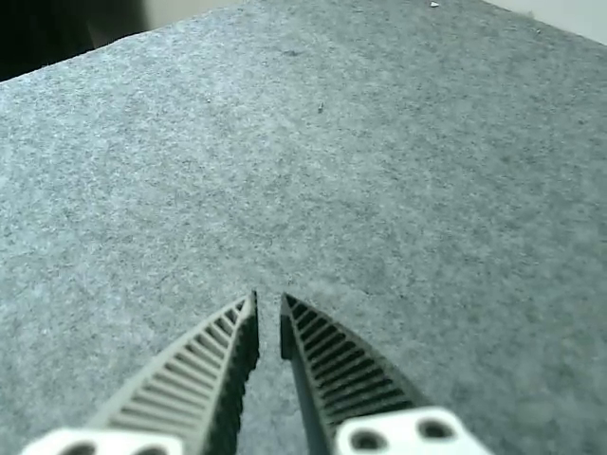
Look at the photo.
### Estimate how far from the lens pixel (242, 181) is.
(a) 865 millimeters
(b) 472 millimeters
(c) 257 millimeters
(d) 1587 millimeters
(c) 257 millimeters

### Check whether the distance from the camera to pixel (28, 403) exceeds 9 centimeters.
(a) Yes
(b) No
(a) Yes

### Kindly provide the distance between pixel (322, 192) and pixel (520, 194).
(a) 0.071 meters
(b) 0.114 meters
(b) 0.114 meters

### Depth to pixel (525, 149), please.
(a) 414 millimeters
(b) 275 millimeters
(b) 275 millimeters

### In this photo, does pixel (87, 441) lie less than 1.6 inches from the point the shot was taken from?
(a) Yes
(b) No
(b) No

